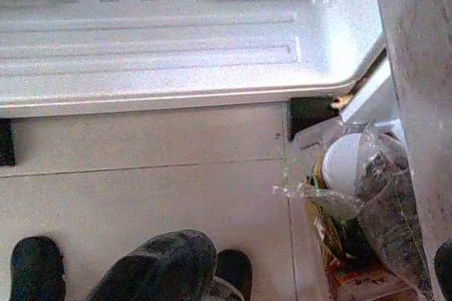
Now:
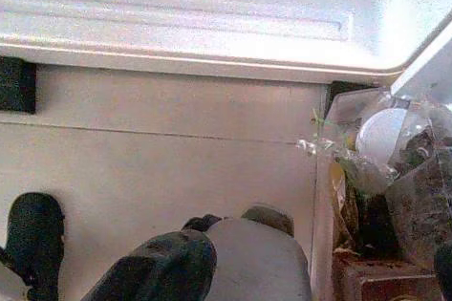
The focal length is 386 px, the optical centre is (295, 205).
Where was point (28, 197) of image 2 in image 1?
[26, 242]
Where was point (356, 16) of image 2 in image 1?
[303, 37]
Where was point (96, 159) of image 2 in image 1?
[81, 199]
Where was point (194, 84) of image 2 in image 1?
[163, 116]
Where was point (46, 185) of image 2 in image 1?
[40, 229]
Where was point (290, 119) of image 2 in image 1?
[257, 137]
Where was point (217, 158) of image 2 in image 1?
[195, 182]
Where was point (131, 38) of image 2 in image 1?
[97, 87]
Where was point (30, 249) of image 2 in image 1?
[33, 293]
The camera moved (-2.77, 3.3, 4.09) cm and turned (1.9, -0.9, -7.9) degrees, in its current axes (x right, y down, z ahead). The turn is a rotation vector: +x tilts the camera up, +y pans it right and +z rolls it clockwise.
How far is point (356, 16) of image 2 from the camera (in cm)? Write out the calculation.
Match in image 1: (303, 37)
Lens distortion: small
Corrected for the turn = (303, 37) rotated by (-1.9, 0.9, 7.9) degrees = (331, 55)
Parallax in y = 55 - 16 = 39 px
Pixels from centre = 55 - 205 = -150 px
Depth = (focal length * move down - pixels from centre * move ahead) / parallax = (386 * 3.3 - (-150) * 4.09) / 39 = (1273.8 - (-613.5)) / 39 = 1887.3 / 39 = 48.4 cm
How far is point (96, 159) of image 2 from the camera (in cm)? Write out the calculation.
Match in image 1: (81, 199)
Lens distortion: small
Corrected for the turn = (81, 199) rotated by (-1.9, 0.9, 7.9) degrees = (91, 183)
Parallax in y = 183 - 159 = 24 px
Pixels from centre = 183 - 205 = -22 px
Depth = (focal length * move down - pixels from centre * move ahead) / parallax = (386 * 3.3 - (-22) * 4.09) / 24 = (1273.8 - (-89.98)) / 24 = 1363.78 / 24 = 56.8 cm
